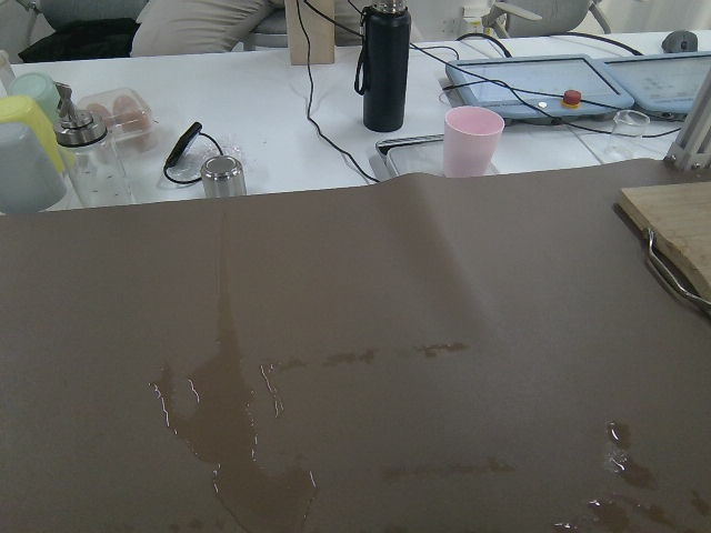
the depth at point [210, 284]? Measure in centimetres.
About 47.2 cm.
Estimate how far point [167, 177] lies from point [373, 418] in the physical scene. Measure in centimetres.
About 53.0 cm.
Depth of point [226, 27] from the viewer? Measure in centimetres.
About 124.2 cm.
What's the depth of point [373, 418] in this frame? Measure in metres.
About 0.377 m.
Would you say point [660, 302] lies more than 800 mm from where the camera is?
No.
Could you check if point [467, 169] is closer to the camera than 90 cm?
Yes.
